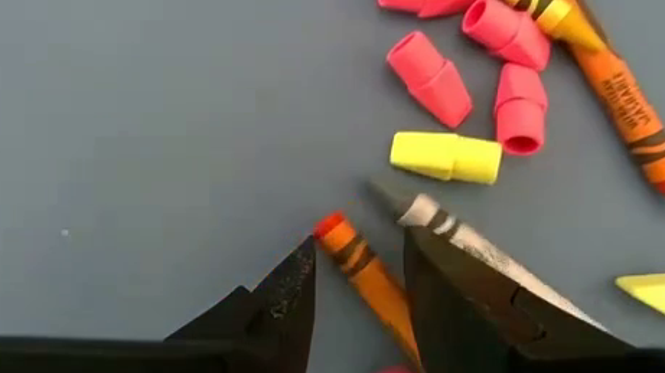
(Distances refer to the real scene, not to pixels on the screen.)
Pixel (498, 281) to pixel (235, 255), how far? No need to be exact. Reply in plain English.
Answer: Roughly 2 in.
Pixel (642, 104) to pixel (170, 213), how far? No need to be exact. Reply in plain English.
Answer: Roughly 5 in.
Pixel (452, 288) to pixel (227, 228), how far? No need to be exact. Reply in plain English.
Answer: Roughly 2 in.
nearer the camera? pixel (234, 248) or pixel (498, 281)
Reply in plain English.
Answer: Pixel (498, 281), I think.
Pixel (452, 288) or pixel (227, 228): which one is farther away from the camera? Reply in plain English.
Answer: Pixel (227, 228) is the farther one.
